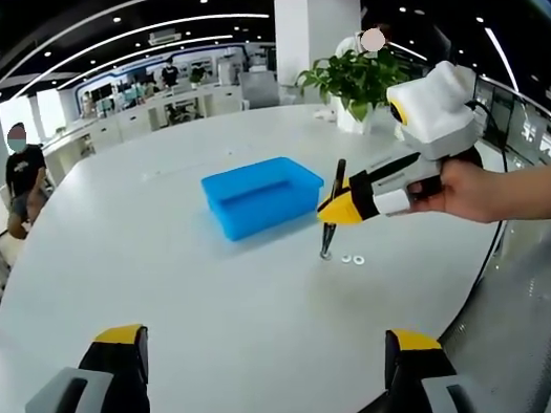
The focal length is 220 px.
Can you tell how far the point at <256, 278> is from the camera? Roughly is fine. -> Approx. 26cm.
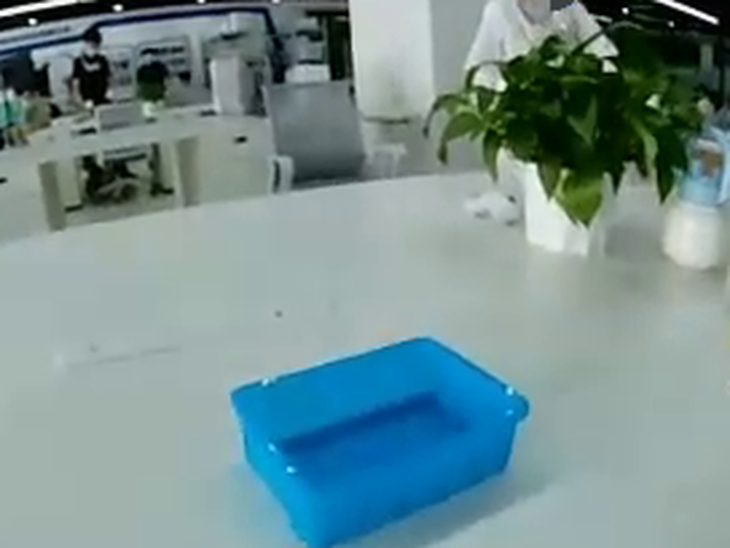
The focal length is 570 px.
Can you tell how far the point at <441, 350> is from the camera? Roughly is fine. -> Approx. 43cm.
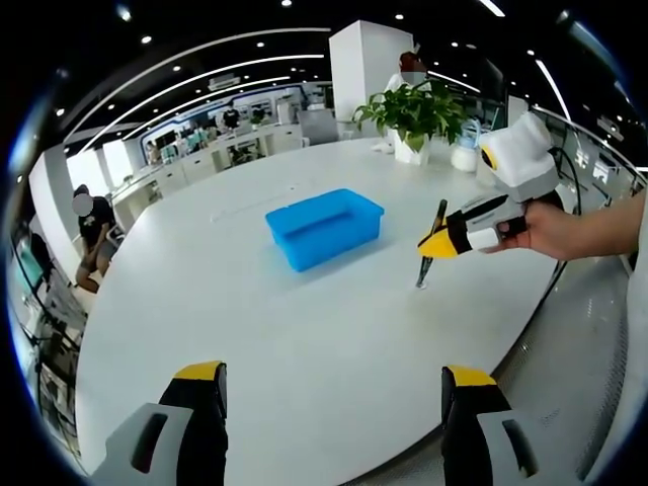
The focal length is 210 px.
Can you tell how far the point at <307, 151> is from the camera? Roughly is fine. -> Approx. 93cm.
